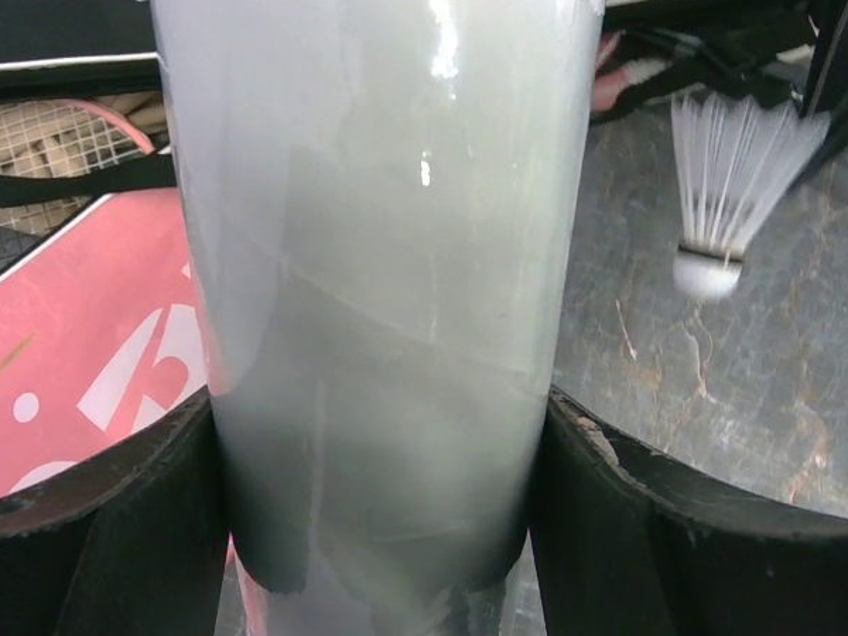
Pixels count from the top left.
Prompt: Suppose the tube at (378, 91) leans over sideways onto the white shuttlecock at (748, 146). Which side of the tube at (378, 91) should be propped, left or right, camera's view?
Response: right

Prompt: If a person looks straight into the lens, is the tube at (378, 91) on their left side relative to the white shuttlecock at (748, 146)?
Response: no

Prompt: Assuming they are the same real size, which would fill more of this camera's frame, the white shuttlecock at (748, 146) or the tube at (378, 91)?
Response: the tube

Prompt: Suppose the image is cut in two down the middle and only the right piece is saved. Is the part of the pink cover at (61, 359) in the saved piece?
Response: no

